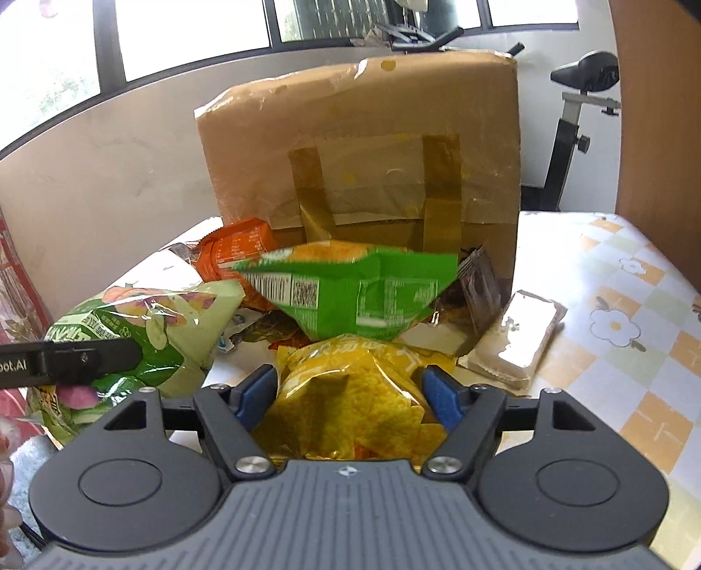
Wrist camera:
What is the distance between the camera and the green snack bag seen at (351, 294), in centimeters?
Roughly 19.9 centimeters from the viewpoint.
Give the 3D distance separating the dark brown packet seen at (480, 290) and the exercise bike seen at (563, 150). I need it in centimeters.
Roughly 82.5 centimeters in a straight line.
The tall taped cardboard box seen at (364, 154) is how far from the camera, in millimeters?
253 millimeters.
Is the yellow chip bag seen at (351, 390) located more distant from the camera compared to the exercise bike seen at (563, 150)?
No
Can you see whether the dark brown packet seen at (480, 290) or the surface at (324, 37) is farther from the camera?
The surface at (324, 37) is deeper.
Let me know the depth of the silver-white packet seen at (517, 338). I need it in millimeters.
I'd estimate 234 millimeters.
